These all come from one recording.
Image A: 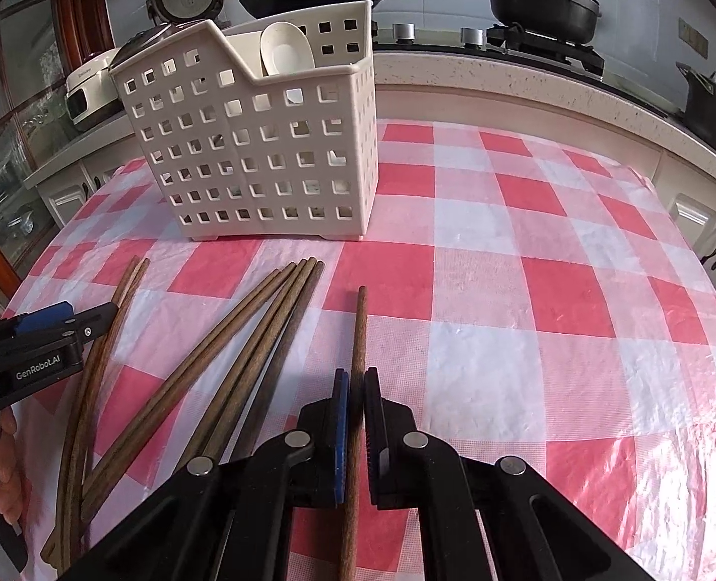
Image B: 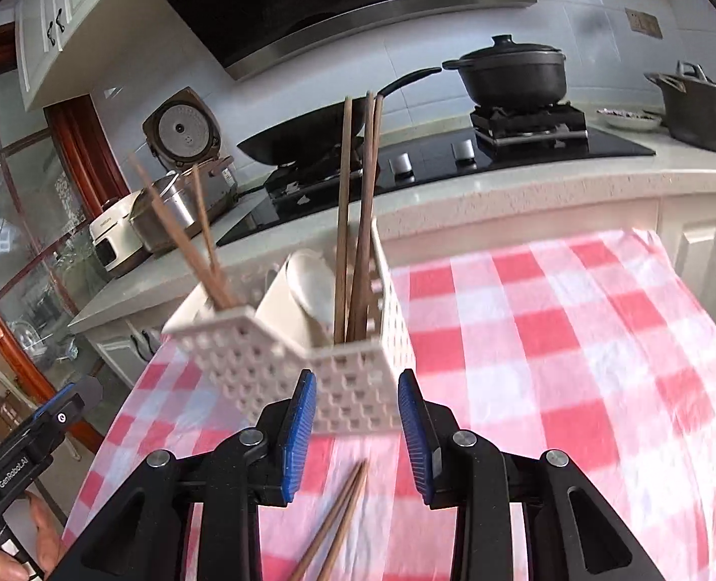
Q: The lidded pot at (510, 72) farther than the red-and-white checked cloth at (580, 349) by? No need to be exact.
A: ~18 centimeters
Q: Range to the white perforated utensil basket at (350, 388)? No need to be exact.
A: ~19 centimeters
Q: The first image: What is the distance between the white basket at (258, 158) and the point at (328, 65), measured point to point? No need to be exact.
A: ~9 centimeters
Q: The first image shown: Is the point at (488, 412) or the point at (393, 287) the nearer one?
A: the point at (488, 412)
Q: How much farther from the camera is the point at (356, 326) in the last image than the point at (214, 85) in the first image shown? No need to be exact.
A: 9 centimeters
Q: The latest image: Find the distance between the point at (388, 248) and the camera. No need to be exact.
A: ~41 centimeters
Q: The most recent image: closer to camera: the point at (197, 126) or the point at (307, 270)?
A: the point at (307, 270)
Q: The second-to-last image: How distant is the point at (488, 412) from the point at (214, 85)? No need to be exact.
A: ~20 centimeters
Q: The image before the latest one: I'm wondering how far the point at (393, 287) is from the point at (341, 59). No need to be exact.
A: ~15 centimeters
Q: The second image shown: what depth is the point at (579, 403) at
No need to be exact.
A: ~18 centimeters
